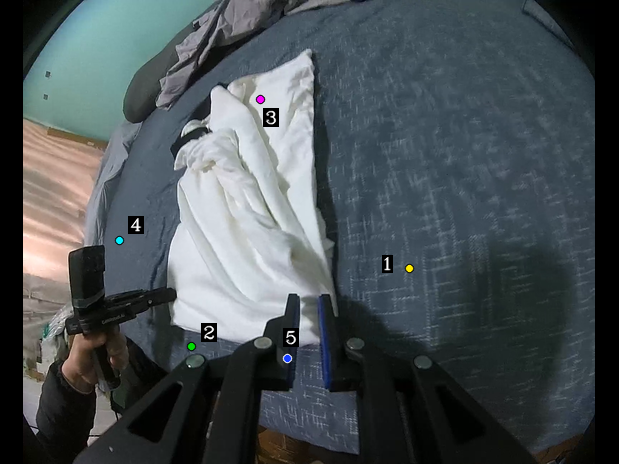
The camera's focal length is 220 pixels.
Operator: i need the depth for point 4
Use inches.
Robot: That's 22.1 inches.
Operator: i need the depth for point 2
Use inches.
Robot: Close to 8.8 inches.
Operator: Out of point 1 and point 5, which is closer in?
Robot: Closer: point 5
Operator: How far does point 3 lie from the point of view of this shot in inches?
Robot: The camera is 9.2 inches from point 3.
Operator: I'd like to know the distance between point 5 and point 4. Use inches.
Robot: Close to 32.4 inches.
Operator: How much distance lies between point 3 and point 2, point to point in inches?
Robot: Approximately 12.7 inches.
